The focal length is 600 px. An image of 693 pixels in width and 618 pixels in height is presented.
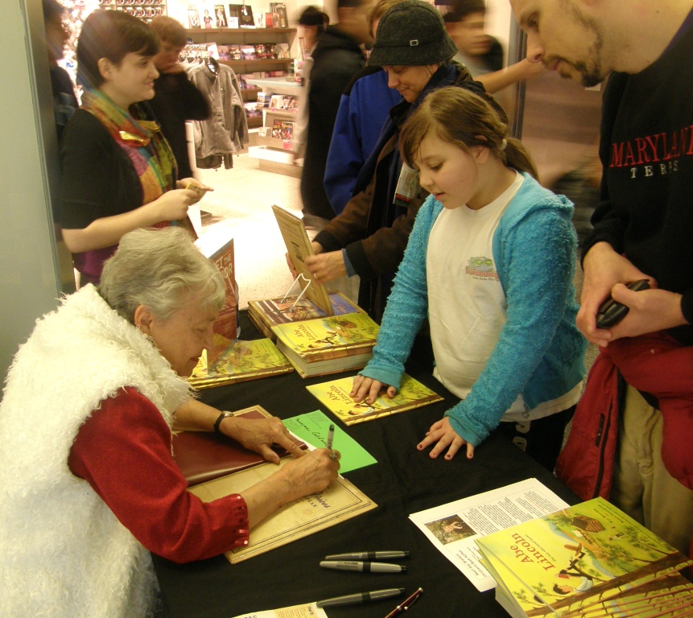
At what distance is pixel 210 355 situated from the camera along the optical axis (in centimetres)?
171

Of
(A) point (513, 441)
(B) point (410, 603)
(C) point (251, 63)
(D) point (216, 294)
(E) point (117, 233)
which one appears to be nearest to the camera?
(B) point (410, 603)

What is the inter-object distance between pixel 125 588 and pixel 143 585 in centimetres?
7

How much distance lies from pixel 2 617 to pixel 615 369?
1.28 metres

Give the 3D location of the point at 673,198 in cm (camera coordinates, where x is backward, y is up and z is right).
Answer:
(-102, 19, 55)

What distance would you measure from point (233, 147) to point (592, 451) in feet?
8.05

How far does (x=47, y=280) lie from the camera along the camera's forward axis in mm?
2469

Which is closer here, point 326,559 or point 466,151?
point 326,559

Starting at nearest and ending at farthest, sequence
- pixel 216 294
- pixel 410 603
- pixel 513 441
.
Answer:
1. pixel 410 603
2. pixel 216 294
3. pixel 513 441

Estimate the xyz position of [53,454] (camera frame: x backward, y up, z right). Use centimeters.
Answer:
(-102, -25, -49)

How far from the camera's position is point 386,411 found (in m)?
1.48

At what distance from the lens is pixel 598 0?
1014 millimetres

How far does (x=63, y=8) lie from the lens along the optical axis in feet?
7.33

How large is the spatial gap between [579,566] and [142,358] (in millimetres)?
842

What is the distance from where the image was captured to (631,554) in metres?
0.96

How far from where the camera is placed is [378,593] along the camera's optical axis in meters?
0.94

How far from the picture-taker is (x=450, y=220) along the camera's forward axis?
5.11 ft

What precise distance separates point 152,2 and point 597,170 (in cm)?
218

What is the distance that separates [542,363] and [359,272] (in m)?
0.73

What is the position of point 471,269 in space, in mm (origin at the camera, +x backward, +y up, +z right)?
(-1477, 97, 305)

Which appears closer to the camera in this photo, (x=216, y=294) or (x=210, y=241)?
(x=216, y=294)

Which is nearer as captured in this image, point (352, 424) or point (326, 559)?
point (326, 559)

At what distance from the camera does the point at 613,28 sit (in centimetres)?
104
